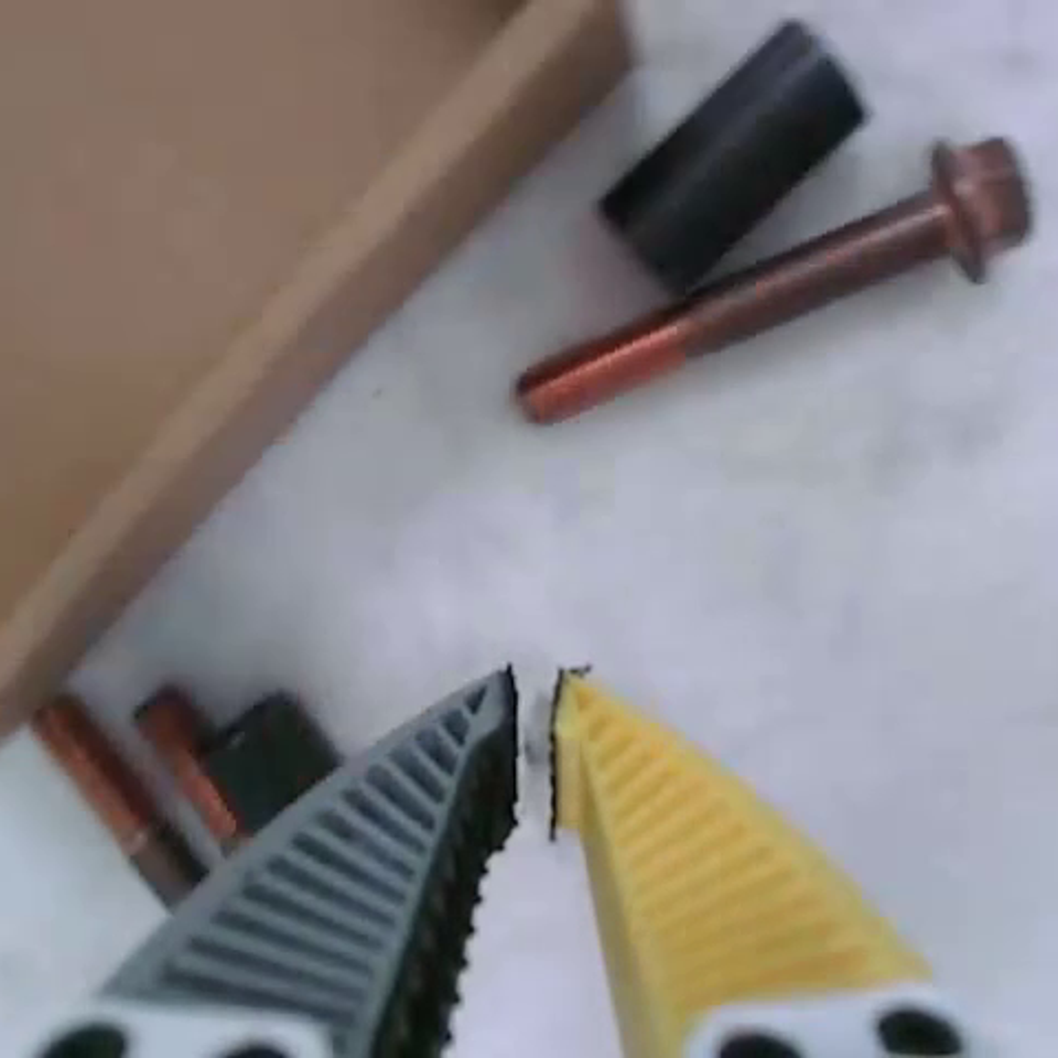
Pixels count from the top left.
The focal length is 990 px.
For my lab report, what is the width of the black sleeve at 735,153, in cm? That'd be about 1.9 centimetres.
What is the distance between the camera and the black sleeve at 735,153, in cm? About 15.2 centimetres from the camera.
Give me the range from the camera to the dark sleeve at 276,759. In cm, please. Depth: 18.5 centimetres.
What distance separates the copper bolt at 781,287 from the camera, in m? It's roughly 0.158 metres from the lens.
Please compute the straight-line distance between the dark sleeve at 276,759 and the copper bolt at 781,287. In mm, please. 123 millimetres or so.
